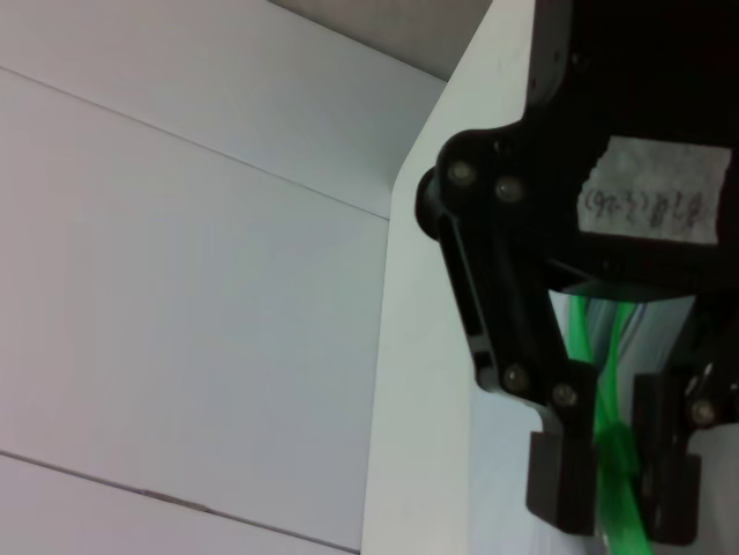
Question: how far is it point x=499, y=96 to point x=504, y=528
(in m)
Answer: 0.378 m.

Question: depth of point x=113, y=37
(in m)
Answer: 0.799 m.

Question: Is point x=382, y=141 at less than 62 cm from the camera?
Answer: No.

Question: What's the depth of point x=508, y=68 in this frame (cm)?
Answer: 59.9 cm.

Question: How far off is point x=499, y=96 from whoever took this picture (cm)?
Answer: 59.6 cm.

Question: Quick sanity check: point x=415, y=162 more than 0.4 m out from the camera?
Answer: Yes.

